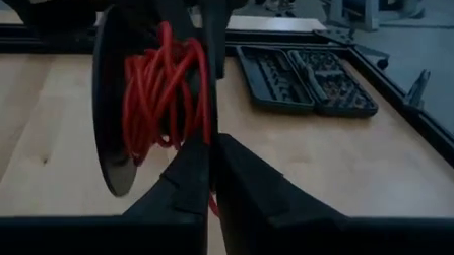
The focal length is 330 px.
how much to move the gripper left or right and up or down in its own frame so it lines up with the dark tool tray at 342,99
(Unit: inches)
8.6 right / 4.7 down
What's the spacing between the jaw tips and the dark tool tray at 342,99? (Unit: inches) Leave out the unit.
16.5
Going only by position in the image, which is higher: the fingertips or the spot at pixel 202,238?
the fingertips
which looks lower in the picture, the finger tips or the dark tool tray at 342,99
the finger tips
